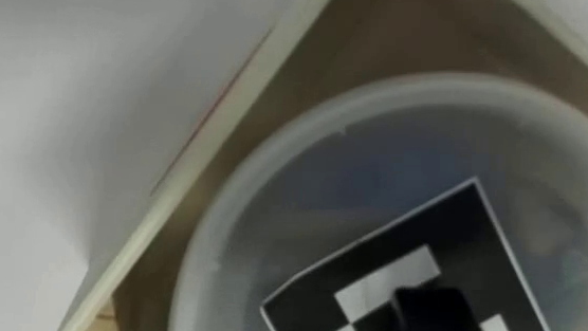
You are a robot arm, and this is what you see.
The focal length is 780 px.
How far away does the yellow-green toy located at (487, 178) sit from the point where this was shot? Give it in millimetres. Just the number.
No yellow-green toy in this image
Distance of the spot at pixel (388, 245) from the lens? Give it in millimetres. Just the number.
168
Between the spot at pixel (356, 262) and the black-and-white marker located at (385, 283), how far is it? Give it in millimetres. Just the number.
8
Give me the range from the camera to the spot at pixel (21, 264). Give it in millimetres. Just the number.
243
